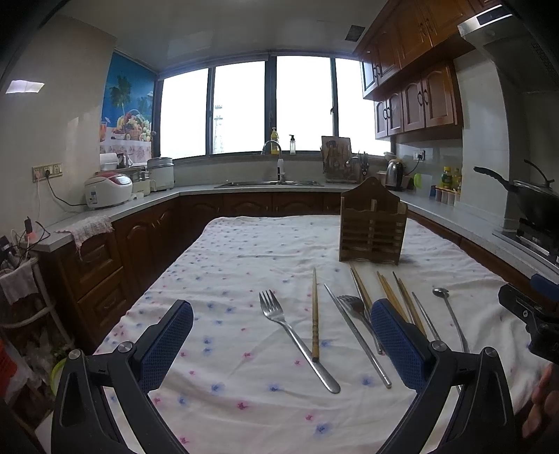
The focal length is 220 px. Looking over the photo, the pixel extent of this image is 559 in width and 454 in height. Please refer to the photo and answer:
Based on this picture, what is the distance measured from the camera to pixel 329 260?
0.469m

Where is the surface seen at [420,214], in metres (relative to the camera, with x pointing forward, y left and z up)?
(0.823, -0.619, 0.109)

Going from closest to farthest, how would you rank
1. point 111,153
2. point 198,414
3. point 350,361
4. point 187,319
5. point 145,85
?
point 187,319
point 198,414
point 350,361
point 111,153
point 145,85

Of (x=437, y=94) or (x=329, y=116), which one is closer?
(x=437, y=94)

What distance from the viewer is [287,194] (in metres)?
1.464

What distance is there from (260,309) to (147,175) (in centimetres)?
159.8

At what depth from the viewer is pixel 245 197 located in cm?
147.2

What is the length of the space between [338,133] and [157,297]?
2.195 m

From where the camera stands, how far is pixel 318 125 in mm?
1967

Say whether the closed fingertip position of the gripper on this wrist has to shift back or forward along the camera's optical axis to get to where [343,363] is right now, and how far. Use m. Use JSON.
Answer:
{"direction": "forward", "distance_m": 0.078}

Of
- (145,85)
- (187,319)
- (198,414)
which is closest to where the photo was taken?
(187,319)

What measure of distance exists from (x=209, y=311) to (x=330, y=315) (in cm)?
17.9

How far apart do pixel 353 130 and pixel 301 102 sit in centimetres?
61.7

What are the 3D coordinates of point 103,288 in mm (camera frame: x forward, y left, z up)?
(712, 828, -228)

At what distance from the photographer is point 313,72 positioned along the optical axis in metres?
1.767

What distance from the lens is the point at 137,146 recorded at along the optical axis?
1676mm

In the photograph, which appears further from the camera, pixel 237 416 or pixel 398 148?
pixel 398 148

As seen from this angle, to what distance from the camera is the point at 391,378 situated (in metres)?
0.176

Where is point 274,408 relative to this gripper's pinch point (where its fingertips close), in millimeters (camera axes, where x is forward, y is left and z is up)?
(25, 8, -124)

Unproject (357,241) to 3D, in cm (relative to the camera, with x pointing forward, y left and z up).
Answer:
(44.9, -16.1, -0.4)

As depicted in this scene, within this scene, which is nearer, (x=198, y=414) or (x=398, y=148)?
(x=198, y=414)

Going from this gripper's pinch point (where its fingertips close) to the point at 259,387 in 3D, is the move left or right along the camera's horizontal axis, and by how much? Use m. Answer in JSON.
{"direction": "left", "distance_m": 0.024}

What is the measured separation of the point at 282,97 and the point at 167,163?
1.319 metres

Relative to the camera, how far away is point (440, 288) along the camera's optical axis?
319mm

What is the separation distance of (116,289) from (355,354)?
3.568 ft

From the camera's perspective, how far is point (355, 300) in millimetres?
316

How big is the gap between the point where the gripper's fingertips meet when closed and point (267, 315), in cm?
18.1
